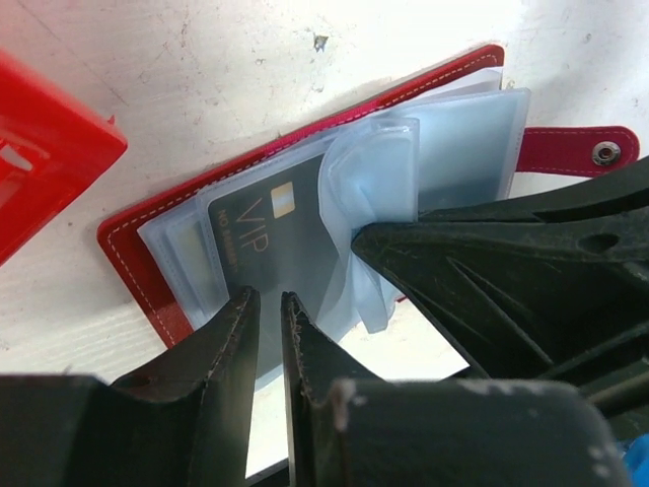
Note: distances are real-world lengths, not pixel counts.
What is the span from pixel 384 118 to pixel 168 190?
76mm

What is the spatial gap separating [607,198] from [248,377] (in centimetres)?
12.3

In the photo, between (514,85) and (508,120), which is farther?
(514,85)

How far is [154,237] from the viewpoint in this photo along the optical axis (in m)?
0.132

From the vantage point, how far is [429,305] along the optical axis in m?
0.171

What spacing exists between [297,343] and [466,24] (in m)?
0.133

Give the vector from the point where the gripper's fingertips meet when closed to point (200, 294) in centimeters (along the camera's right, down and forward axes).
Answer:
(-2.5, -0.1, 0.5)

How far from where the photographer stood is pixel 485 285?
0.158 m

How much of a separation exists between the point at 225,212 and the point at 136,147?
0.111 feet

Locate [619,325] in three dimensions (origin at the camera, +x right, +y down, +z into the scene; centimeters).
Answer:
(8.7, 2.4, 13.7)

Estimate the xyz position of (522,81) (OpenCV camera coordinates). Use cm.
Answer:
(8.2, -6.8, 19.2)

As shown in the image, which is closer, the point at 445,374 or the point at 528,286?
the point at 528,286

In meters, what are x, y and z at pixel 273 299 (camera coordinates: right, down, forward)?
(-0.021, 0.022, 0.172)

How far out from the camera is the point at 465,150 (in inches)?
6.66

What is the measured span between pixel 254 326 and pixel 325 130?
69 mm

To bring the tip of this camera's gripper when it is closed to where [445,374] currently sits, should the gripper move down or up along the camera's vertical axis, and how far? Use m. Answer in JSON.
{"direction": "down", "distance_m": 0.070}

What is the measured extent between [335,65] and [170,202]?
69 mm

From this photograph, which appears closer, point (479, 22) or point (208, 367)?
point (208, 367)

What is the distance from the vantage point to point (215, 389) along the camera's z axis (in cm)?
7.0

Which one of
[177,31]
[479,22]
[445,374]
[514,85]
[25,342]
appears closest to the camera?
[177,31]

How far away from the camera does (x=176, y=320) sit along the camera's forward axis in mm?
160

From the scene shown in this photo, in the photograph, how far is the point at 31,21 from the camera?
0.096m

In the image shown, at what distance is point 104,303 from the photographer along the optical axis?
143 millimetres

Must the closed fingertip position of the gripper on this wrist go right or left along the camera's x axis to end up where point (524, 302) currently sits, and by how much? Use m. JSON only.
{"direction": "right", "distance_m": 0.087}

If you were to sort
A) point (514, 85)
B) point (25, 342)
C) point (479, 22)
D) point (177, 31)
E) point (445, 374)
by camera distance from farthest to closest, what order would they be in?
point (445, 374)
point (514, 85)
point (479, 22)
point (25, 342)
point (177, 31)

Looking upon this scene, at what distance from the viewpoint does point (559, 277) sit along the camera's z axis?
0.477ft

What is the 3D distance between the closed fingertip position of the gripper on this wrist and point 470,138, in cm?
9.4
